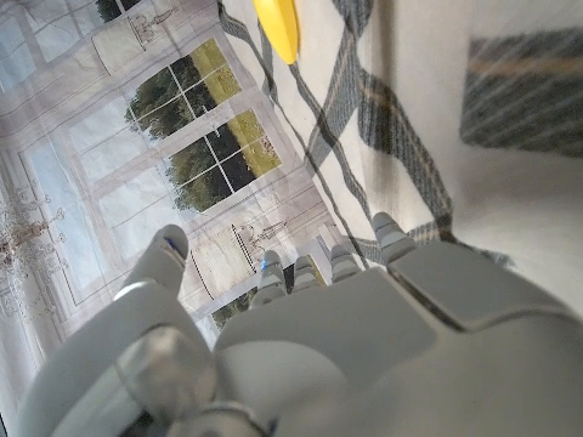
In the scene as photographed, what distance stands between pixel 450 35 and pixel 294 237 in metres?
0.474

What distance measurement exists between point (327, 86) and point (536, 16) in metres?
0.217

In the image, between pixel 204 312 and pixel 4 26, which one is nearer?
pixel 204 312

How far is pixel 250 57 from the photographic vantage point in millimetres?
541

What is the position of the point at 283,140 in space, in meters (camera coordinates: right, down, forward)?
(-0.021, -0.162, 0.617)

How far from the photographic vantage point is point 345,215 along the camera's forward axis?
0.460 meters

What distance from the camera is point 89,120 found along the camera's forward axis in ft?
2.034

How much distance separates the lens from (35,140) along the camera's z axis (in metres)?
0.616

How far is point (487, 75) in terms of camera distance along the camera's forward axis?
9.9cm

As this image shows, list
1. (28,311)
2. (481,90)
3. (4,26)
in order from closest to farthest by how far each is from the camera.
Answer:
(481,90)
(28,311)
(4,26)

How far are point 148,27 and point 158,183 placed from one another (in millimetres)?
375

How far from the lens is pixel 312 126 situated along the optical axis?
1.276 ft

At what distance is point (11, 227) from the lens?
0.575 metres

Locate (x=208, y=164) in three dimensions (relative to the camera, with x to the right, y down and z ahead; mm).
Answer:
(-193, -113, 604)

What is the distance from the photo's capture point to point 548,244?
0.382 feet

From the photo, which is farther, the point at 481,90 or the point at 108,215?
the point at 108,215

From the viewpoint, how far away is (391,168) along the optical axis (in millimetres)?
227

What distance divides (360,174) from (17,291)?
2.543 feet

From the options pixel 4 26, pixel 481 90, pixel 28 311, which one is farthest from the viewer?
pixel 4 26

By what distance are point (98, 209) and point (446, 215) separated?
67.7 cm

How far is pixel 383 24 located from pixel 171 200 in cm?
54.4

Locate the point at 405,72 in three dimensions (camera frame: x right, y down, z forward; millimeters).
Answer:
(64, -77, 166)

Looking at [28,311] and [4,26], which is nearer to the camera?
[28,311]
